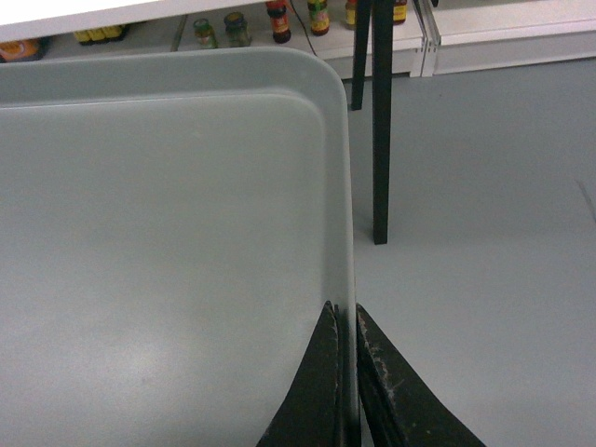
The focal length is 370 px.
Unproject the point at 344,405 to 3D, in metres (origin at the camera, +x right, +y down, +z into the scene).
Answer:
(0.009, 0.040, 0.085)

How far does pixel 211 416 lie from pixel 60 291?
6.3cm

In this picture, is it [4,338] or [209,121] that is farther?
[209,121]

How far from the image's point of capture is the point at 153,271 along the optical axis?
0.383 feet

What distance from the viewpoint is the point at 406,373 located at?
0.071 m

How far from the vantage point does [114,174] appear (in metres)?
0.139

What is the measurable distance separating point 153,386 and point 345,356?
0.172 feet

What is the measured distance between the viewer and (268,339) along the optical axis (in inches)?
4.07

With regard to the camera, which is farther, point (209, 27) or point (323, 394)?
point (209, 27)

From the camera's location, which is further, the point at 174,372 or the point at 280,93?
the point at 280,93

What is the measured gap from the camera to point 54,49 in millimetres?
1435

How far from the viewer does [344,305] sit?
88 mm

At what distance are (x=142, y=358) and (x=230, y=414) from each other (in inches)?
1.16

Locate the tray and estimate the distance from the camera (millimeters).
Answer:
(169, 234), 124 millimeters

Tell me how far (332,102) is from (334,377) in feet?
0.346

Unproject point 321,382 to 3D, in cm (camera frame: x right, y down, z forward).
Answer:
(0.3, 2.8, 6.9)

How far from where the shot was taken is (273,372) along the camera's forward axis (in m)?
0.098

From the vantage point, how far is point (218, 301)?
111mm
